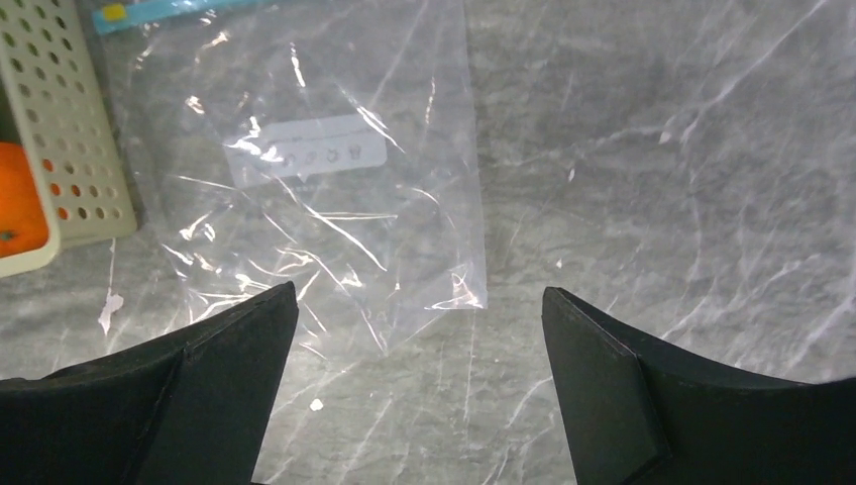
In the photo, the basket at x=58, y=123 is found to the left of the gripper.
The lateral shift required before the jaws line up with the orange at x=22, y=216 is 25.6 cm to the left.
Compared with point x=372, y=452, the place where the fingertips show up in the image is higher.
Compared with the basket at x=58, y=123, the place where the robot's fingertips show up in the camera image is lower.
